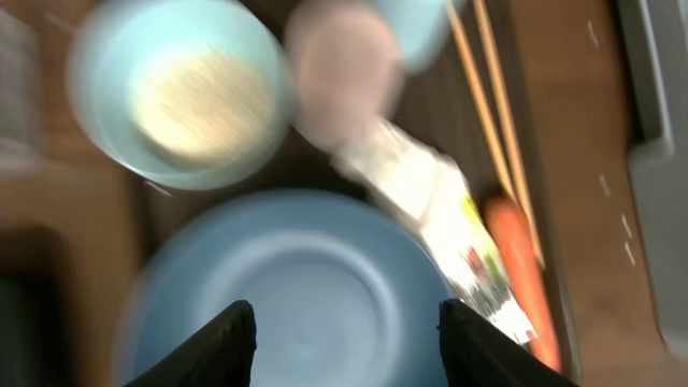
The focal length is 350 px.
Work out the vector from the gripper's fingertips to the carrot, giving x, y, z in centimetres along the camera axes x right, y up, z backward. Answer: [11.4, 1.8, -15.1]
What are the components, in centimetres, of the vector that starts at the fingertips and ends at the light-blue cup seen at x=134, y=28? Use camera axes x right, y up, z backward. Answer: [-13.3, 13.9, -12.4]
